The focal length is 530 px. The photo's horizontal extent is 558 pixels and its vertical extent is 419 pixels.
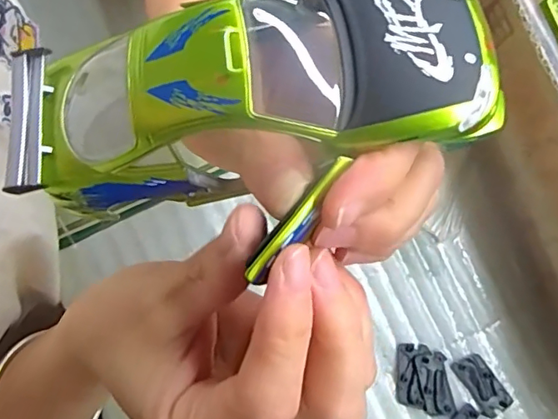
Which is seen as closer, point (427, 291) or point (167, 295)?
point (167, 295)

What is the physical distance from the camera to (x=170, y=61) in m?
0.130

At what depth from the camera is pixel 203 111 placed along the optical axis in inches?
4.93

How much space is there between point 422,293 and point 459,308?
23 mm

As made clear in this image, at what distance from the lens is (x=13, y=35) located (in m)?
0.242

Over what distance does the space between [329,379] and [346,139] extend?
0.060 metres

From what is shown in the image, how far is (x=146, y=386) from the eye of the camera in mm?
157

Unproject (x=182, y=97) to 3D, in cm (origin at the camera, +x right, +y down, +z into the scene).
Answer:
(-2.3, -2.7, 12.6)

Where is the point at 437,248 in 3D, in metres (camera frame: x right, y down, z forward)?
(0.093, 0.022, 0.310)

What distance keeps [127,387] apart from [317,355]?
6.2cm

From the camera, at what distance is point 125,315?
164 mm

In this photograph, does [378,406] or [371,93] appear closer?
[371,93]

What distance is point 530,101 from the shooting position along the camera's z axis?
9.49 inches

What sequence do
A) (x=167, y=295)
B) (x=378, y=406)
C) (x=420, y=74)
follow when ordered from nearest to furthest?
(x=420, y=74) < (x=167, y=295) < (x=378, y=406)

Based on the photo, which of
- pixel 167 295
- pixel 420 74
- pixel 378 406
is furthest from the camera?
pixel 378 406

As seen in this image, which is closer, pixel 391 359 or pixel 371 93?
pixel 371 93

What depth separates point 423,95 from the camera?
12.4 cm

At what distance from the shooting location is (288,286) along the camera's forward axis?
124 millimetres

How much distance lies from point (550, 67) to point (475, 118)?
0.420 ft

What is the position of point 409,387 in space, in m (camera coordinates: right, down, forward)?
(0.072, 0.098, 0.300)

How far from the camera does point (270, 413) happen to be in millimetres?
130

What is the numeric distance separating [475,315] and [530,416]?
0.059 m

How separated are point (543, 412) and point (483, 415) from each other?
0.034 m
